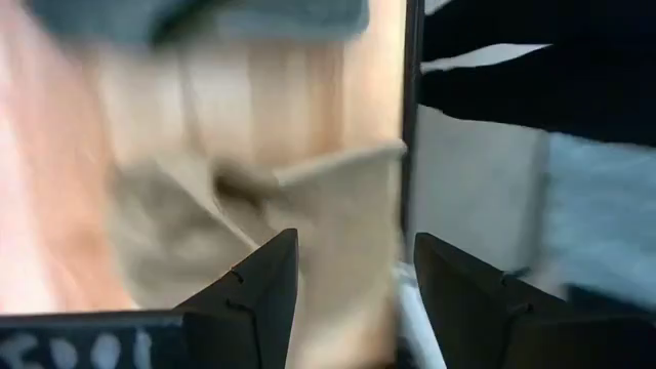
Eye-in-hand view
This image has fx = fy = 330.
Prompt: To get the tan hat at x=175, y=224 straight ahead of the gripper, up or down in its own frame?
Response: down

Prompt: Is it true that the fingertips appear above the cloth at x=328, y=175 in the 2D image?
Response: nope

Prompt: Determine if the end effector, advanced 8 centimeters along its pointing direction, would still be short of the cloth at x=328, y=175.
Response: yep

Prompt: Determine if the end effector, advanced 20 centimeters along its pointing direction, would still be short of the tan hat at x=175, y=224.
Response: nope

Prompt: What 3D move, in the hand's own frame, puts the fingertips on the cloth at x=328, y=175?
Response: left 0.013 meters, then down 0.032 meters, then forward 0.173 meters

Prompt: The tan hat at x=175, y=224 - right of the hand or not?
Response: nope

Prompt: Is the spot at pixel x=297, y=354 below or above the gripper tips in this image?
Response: below

